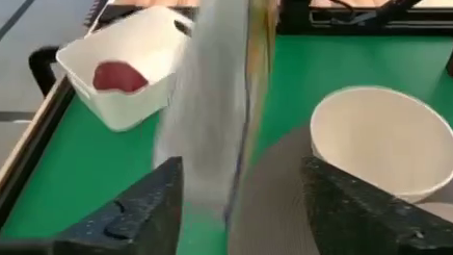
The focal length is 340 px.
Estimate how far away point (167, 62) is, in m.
0.574
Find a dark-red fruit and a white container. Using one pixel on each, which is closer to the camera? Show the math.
Dark-red fruit: at (118, 77), depth: about 46.5 cm
White container: at (149, 47), depth: about 57.6 cm
Comparison: 46.5 < 57.6
Closer: dark-red fruit
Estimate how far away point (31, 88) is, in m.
1.828
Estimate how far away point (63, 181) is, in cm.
42.2
